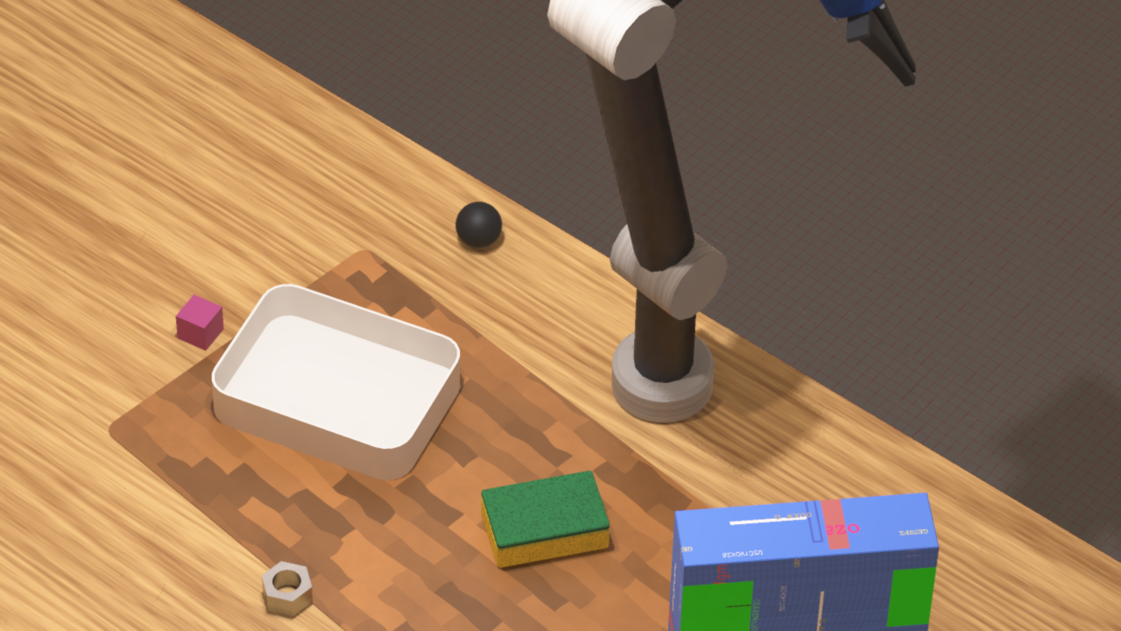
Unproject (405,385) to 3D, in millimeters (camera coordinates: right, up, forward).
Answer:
(-137, -62, 3528)

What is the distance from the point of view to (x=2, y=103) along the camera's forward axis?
12.346ft

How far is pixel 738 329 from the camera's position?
4542 mm

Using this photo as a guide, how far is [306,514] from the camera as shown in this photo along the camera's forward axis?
3.431m

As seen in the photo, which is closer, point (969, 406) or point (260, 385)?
point (260, 385)

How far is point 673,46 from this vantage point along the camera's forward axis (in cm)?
485.3

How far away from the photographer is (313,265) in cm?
363.0

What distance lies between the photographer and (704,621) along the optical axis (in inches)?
121.62

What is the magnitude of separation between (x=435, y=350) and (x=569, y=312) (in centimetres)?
13.9

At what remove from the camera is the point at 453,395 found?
11.531ft

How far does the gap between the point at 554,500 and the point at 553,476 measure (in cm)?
6.3

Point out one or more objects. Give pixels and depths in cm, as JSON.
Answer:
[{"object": "sponge", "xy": [545, 519], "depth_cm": 339.0}, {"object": "block", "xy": [200, 322], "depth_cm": 353.9}]

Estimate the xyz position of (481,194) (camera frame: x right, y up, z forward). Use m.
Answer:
(-0.073, 0.111, 3.692)

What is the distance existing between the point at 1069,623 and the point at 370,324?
0.674 metres

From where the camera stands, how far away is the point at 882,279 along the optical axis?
459.8cm

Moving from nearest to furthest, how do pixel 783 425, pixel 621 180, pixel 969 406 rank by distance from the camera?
pixel 621 180 → pixel 783 425 → pixel 969 406

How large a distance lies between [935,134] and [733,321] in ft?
1.291
